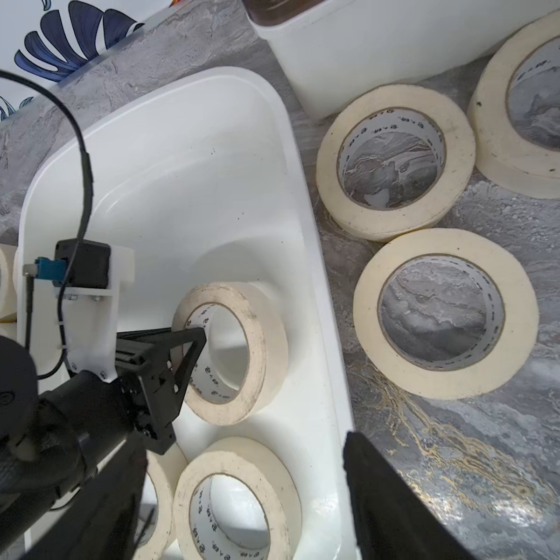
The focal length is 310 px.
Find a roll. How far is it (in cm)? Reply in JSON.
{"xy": [395, 164], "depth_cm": 28.6}
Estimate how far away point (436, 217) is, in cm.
24.1
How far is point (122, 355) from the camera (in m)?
0.234
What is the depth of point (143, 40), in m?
0.443
